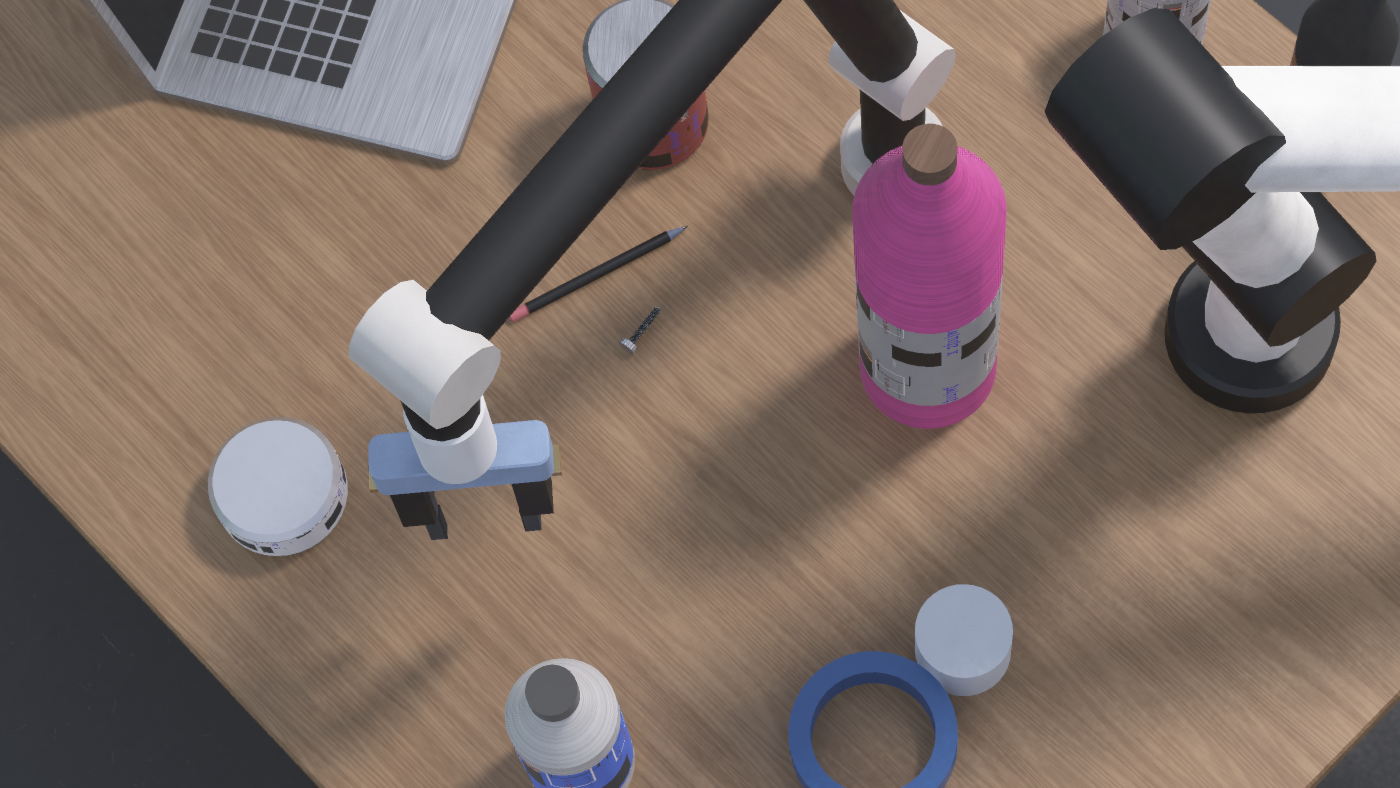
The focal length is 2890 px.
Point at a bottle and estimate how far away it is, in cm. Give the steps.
Pixel: (569, 727)
Endpoints: (505, 723), (624, 723)
Apparent size = 624 − 505 = 119 px
Real size ≈ 6.9 cm
Distance from the camera = focal length × real size ÷ apparent size = 2890 × 6.9 ÷ 119 = 167.6 cm
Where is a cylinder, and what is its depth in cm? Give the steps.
Pixel: (964, 639)
Endpoints: (964, 584), (964, 695)
Apparent size = 695 − 584 = 111 px
Real size ≈ 6.8 cm
Distance from the camera = focal length × real size ÷ apparent size = 2890 × 6.8 ÷ 111 = 177.0 cm
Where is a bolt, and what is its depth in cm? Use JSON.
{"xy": [638, 332], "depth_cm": 188.0}
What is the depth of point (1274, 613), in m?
1.79
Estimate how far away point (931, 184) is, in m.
1.59
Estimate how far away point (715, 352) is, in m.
1.88
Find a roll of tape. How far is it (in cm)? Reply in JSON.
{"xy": [879, 673], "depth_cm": 176.9}
